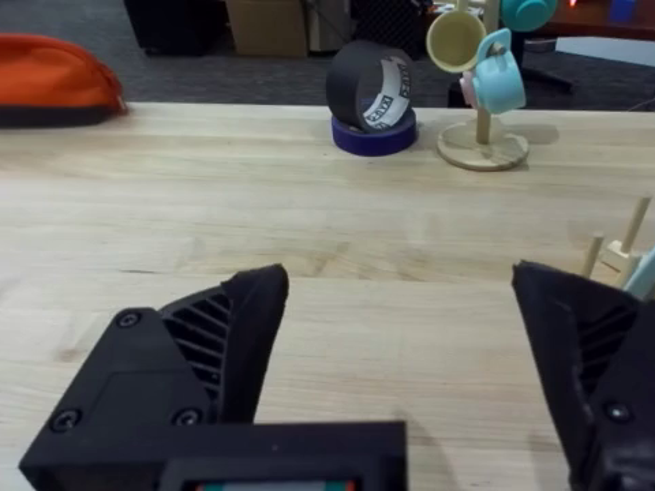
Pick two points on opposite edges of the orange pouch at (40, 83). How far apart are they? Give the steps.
Real span ~ 10.5 cm
Edges: (40, 36), (40, 126)
Apparent span = 126 - 36 = 90 px
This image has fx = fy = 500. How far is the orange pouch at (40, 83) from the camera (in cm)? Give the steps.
Distance from the camera = focal length * real span / apparent span = 500 * 10.5 / 90 = 58.3 cm
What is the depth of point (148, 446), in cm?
9.9
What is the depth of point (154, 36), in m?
3.086
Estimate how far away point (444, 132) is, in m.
0.570
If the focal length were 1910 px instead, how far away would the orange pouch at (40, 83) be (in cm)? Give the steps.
Distance from the camera = focal length * real span / apparent span = 1910 * 10.5 / 90 = 222.8 cm
